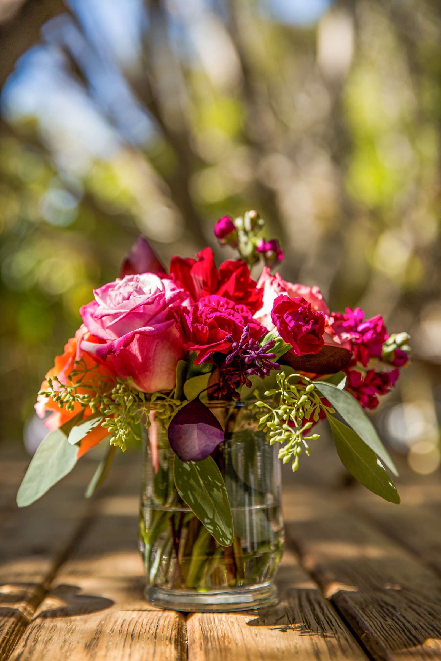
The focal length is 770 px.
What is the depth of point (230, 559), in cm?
51.4
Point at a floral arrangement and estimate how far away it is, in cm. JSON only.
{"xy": [215, 364], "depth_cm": 49.3}
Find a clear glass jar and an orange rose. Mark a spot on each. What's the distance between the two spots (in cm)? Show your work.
Clear glass jar: pixel (187, 537), depth ≈ 51.6 cm
Orange rose: pixel (63, 377), depth ≈ 52.2 cm
Offset in the image plane ≈ 13.6 cm
Depth offset = 52.2 - 51.6 = 0.6 cm
Total distance = √(offset in the image plane² + depth offset²) = √(13.6² + 0.6²) = 13.6 cm
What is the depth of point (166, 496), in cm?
52.8
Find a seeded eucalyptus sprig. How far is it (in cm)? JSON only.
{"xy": [292, 415], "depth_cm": 47.1}
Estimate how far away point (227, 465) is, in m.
0.519
